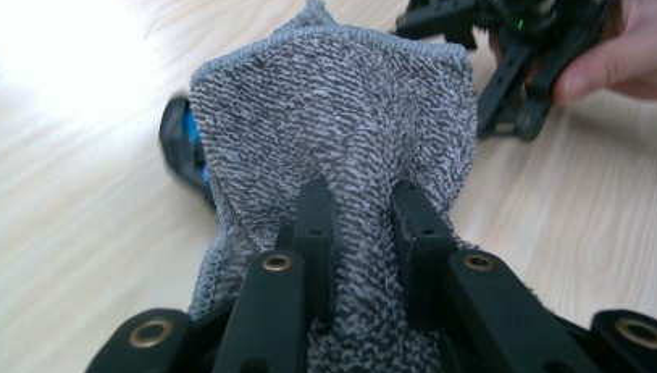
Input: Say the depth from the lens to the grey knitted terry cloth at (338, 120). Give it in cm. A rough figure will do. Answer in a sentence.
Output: The estimated depth of the grey knitted terry cloth at (338, 120) from the camera is 9 centimetres.
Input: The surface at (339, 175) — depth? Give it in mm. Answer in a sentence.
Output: The z-distance from the camera to the surface at (339, 175) is 88 millimetres.
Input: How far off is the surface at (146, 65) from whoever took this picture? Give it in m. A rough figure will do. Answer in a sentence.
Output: The estimated depth of the surface at (146, 65) from the camera is 0.24 metres.
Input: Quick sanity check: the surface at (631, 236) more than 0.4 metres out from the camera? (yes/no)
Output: No
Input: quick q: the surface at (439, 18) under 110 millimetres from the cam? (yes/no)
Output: No
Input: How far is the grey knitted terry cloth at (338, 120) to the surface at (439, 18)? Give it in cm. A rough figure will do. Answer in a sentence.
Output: From the grey knitted terry cloth at (338, 120) to the surface at (439, 18) it is 16 centimetres.
